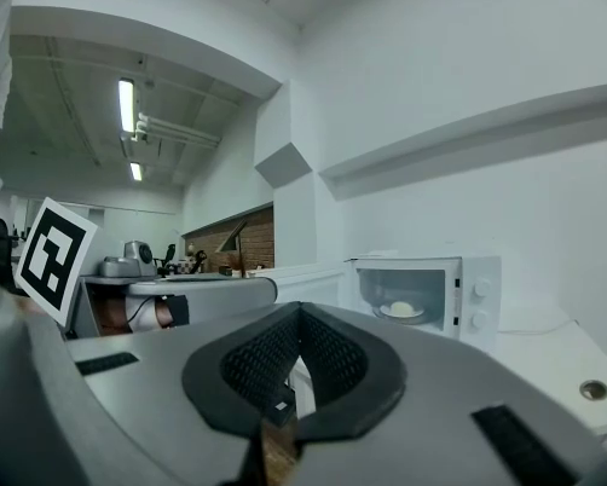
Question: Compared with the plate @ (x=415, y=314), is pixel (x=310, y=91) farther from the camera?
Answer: Yes

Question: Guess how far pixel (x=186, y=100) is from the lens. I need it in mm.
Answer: Somewhere near 2123 millimetres.

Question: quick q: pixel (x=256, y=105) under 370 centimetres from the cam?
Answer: Yes

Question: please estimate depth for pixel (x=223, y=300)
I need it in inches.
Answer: It's roughly 4.7 inches from the lens.

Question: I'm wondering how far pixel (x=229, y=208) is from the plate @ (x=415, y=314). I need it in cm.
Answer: Close to 212.0 centimetres.

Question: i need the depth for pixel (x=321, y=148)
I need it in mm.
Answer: It's 968 millimetres away.

